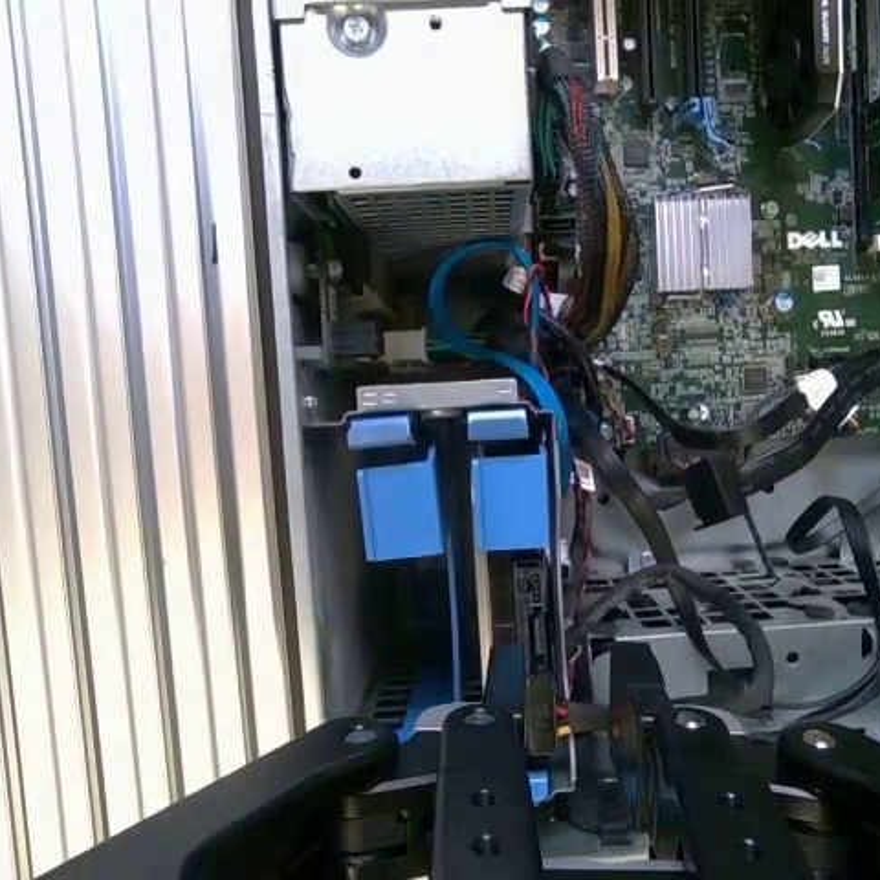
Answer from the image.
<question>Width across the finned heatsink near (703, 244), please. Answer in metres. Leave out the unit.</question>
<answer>0.042</answer>
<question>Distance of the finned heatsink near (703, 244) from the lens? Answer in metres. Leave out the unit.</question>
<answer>0.324</answer>
